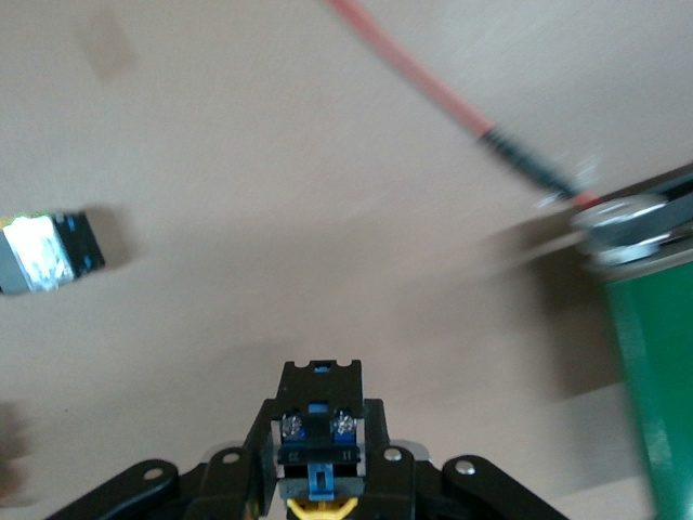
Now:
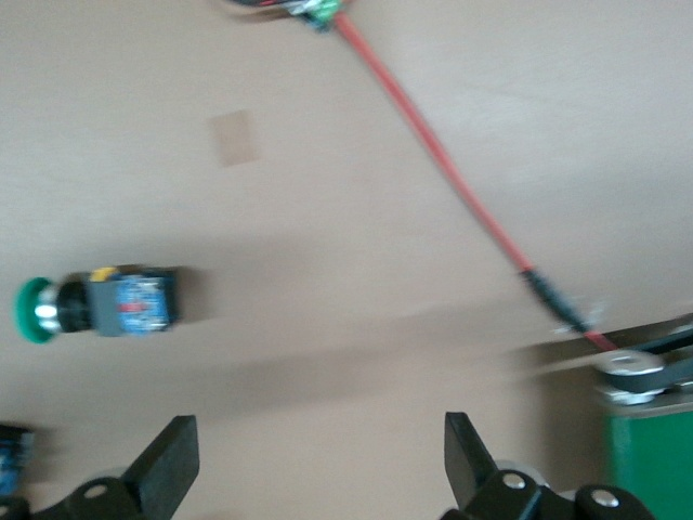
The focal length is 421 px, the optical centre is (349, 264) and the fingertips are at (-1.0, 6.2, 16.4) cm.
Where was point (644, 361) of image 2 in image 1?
[639, 203]
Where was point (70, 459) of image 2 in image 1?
[39, 431]
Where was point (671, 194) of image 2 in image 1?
out of view
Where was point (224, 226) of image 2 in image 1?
[122, 152]
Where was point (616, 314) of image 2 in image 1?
[614, 170]
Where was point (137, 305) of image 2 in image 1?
[39, 255]
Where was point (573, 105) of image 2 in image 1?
out of view
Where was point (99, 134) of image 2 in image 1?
out of view
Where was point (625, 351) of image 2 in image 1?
[617, 200]
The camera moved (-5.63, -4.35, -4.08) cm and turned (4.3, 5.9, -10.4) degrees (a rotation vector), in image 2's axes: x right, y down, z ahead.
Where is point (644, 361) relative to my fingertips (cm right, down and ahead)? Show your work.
Same point in image 1: (639, 203)
Lens distortion: small
With the camera's turn undone = (639, 203) rotated by (-4.3, -5.9, 10.4) degrees = (581, 284)
Parallax in y = 284 - 361 = -77 px
Pixels from centre = 284 - 264 = 20 px
Depth = (focal length * move down - pixels from centre * move ahead) / parallax = (421 * (-4.35) - 20 * (-4.08)) / (-77) = (-1831.35 - (-81.6)) / (-77) = -1749.75 / (-77) = 22.7 cm
Right of the camera: about 16.1 cm
Down from the camera: about 5.3 cm
Offset = (right, down, depth) - fingertips = (16.1, 5.3, 22.7) - (-1.0, 6.2, 16.4) = (17.1, -0.9, 6.3) cm
If I closed now, would that point be between the fingertips? no
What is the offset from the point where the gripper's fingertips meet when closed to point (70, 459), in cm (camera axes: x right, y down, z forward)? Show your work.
Same point in image 1: (39, 431)
Lens distortion: small
With the camera's turn undone = (39, 431) rotated by (-4.3, -5.9, 10.4) degrees = (-77, 415)
Parallax in x = -77 - 70 = -147 px
Pixels from centre = -77 - 349 = -426 px
Depth = (focal length * move right - pixels from centre * move ahead) / parallax = (421 * (-5.63) - (-426) * (-4.08)) / (-147) = (-2370.23 - 1738.08) / (-147) = -4108.31 / (-147) = 27.9 cm
Right of the camera: about -18.7 cm
Down from the camera: about 13.1 cm
Offset = (right, down, depth) - fingertips = (-18.7, 13.1, 27.9) - (-1.0, 6.2, 16.4) = (-17.7, 6.9, 11.5) cm
If I closed now, would that point be between the fingertips? no
